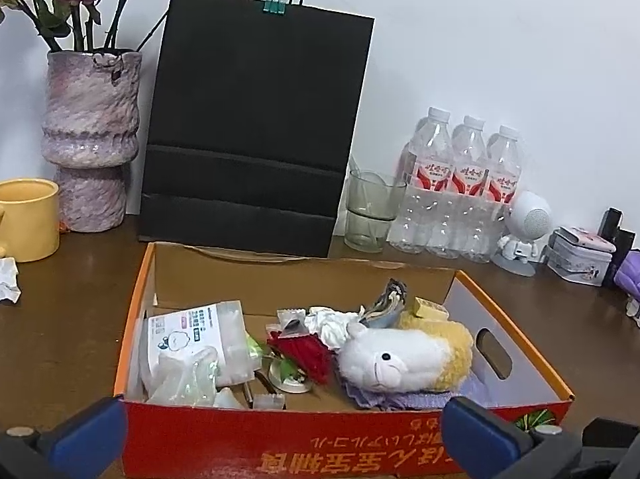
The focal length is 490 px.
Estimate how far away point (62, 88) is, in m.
0.547
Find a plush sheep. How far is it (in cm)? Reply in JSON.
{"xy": [404, 360], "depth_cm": 36.4}
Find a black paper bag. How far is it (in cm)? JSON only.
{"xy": [252, 128], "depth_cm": 60.2}
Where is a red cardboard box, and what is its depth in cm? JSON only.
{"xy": [288, 449], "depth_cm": 29.4}
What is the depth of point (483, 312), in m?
0.468
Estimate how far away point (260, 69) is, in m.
0.575
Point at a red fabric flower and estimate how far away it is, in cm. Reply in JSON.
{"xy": [305, 353], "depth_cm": 38.5}
